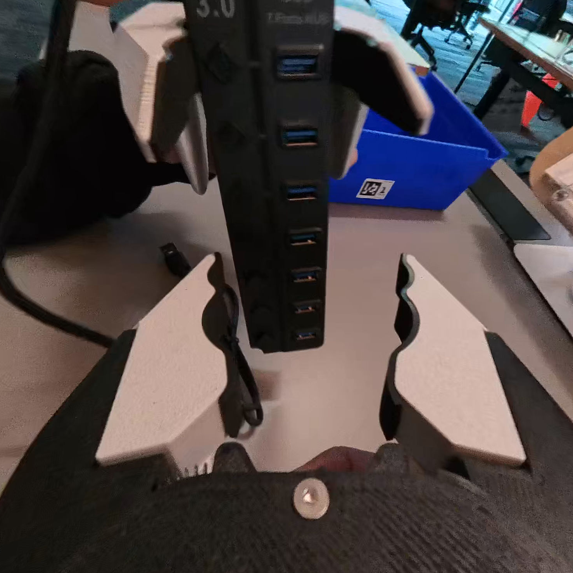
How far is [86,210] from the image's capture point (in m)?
0.27

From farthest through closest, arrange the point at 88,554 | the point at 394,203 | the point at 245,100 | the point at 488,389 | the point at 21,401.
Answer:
the point at 394,203
the point at 21,401
the point at 245,100
the point at 488,389
the point at 88,554

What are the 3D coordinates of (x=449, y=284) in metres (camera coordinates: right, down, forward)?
(0.192, -0.003, 0.348)

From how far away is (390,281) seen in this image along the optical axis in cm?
33.0

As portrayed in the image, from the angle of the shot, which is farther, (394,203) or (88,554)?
(394,203)

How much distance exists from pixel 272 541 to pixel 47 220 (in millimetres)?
293

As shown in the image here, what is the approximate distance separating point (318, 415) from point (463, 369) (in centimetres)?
17.9

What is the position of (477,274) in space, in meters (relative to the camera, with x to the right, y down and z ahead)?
(0.240, -0.016, 0.369)

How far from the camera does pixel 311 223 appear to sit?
5.40 inches

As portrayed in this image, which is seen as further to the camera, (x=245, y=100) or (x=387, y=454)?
(x=245, y=100)

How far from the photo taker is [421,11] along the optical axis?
276.5 cm

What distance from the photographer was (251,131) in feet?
0.38

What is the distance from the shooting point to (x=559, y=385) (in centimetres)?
29.8

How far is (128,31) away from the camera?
0.10 meters

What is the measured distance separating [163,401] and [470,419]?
0.216ft

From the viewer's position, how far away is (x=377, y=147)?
12.31 inches

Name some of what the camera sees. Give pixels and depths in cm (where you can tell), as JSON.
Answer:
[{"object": "grey table", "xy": [361, 231], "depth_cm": 36.7}, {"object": "hub", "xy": [280, 190], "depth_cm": 12.8}, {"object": "blue bin", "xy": [422, 166], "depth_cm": 34.6}, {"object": "thin black cable", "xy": [237, 359]}]

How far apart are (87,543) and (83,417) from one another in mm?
27
